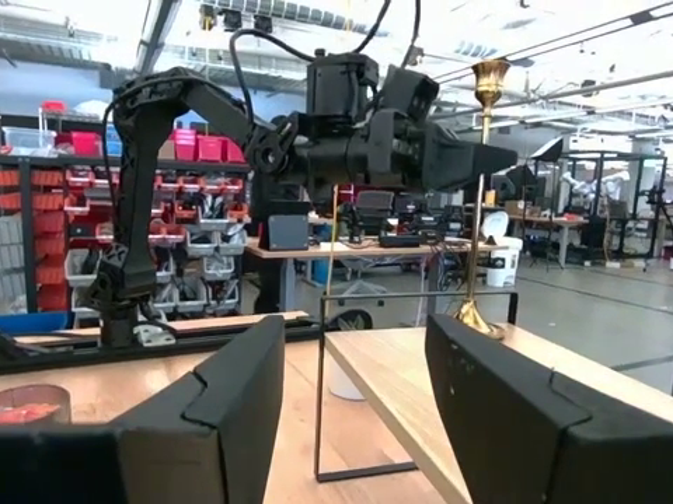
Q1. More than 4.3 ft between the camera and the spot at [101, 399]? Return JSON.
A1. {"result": false}

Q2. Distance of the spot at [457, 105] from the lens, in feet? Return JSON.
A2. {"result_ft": 16.3}

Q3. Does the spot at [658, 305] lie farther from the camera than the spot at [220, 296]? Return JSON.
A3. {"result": true}

